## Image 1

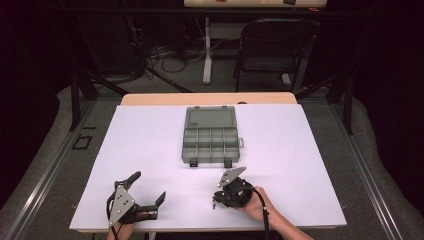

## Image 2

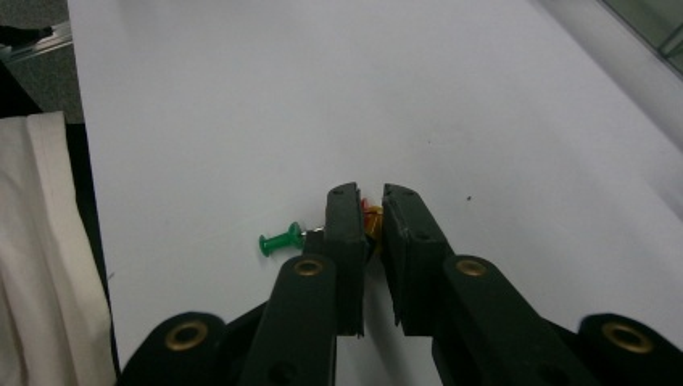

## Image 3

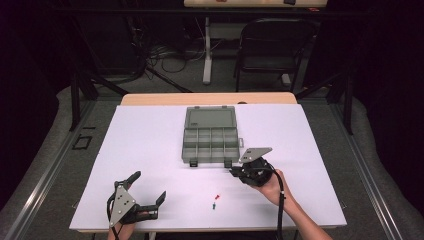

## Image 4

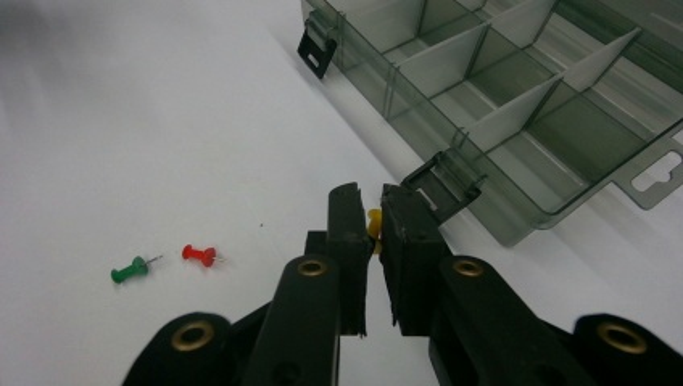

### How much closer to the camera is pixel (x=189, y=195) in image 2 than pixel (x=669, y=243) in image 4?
4.3 centimetres.

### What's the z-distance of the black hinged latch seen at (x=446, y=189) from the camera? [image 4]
15.6 centimetres.

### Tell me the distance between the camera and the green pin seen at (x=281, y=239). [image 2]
11.3 centimetres.

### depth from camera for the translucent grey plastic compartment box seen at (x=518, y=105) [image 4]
16.3 centimetres.

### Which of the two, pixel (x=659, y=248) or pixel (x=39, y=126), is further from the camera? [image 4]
Pixel (x=39, y=126).

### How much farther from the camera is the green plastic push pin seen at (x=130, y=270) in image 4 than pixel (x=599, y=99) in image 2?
3.3 centimetres.

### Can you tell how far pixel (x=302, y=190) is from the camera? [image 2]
12.3 centimetres.

